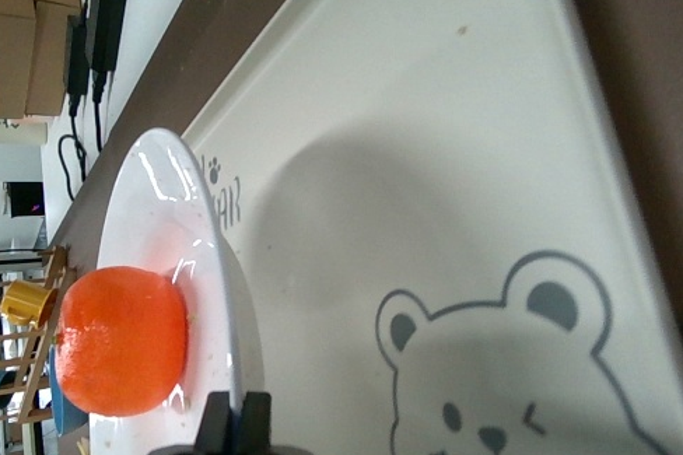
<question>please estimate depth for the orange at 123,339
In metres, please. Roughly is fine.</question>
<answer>0.23 metres</answer>
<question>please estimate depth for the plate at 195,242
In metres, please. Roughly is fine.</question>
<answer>0.24 metres</answer>
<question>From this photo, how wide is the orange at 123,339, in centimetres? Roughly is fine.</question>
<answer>6 centimetres</answer>
